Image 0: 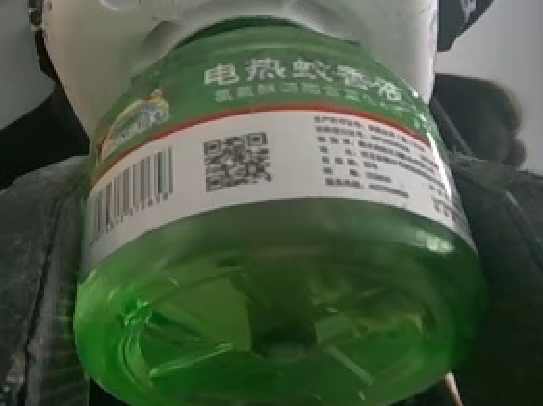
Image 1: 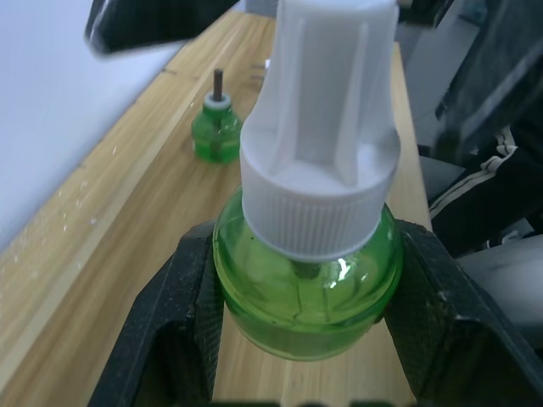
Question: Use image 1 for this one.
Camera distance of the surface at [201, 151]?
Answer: 286 mm

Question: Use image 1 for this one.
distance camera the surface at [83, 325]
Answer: 197 mm

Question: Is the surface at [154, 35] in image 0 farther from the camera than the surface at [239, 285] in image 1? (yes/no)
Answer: yes

